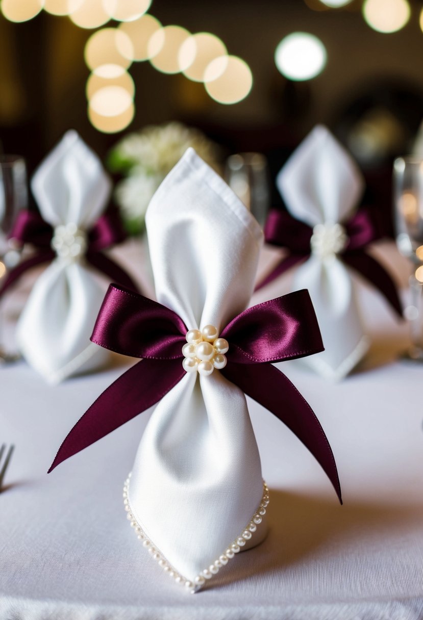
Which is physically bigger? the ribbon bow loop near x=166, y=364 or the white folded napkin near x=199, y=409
The white folded napkin is bigger.
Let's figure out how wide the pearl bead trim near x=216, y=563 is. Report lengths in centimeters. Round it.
7 cm or so.
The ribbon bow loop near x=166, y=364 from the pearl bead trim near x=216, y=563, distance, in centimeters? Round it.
The distance is about 12 cm.
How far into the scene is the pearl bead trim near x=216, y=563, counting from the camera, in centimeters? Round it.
The camera is 53 cm from the pearl bead trim near x=216, y=563.
